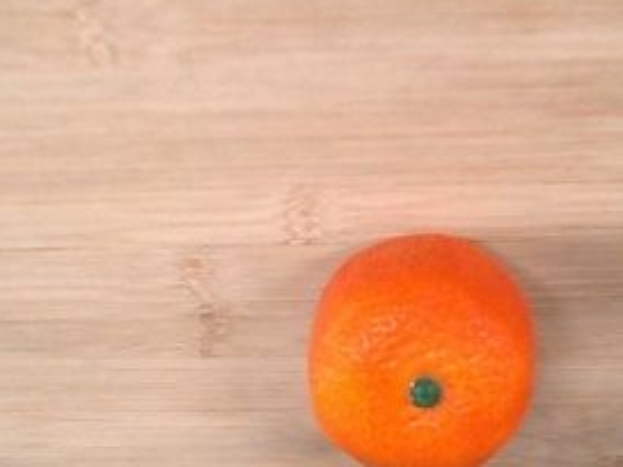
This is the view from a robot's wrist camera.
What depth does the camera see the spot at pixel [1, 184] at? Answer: Approximately 11.4 in
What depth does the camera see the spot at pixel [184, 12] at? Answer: Approximately 10.5 in
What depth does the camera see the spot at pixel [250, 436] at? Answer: Approximately 11.9 in
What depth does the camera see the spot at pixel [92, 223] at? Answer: Approximately 11.4 in
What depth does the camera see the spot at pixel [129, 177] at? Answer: Approximately 11.1 in
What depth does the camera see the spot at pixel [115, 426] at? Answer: Approximately 12.1 in
